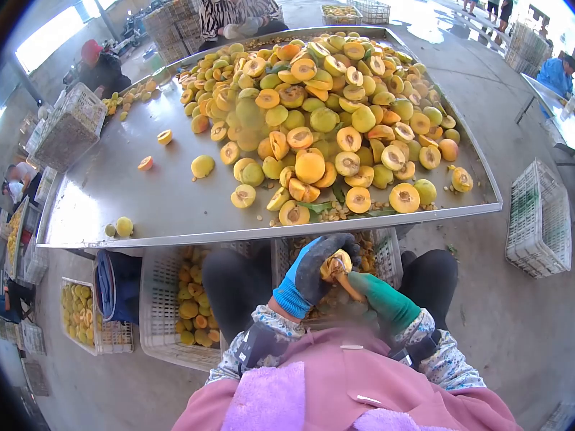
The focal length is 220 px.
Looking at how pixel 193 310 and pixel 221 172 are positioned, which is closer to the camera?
pixel 221 172

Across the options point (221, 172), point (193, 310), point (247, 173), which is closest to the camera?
point (247, 173)

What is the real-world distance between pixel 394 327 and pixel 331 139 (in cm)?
43.2

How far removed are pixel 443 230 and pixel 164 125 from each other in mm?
1291

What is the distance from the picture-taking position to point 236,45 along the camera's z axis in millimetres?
741

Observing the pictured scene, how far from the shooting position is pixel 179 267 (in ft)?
2.812

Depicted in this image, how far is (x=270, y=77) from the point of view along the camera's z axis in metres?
0.509

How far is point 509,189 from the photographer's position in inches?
29.87

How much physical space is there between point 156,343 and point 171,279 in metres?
0.277

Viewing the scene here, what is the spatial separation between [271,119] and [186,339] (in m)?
0.875

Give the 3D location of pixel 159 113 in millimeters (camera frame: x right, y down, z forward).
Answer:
(-622, -484, 850)

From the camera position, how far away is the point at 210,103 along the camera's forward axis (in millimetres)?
603

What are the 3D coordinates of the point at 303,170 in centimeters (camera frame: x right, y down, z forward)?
(3.6, -10.2, 49.1)

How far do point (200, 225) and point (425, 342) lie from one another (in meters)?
0.558

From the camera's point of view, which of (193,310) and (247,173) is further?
(193,310)

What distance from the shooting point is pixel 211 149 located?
0.652 metres

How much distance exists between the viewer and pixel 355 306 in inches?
12.49

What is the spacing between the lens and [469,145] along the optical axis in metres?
0.466

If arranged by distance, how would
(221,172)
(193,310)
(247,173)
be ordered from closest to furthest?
(247,173) → (221,172) → (193,310)

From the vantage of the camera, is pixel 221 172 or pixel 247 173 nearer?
pixel 247 173

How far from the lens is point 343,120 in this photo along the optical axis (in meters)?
0.512

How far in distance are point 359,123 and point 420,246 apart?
0.598 meters

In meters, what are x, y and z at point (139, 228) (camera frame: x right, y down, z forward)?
(-0.463, 0.039, 0.579)
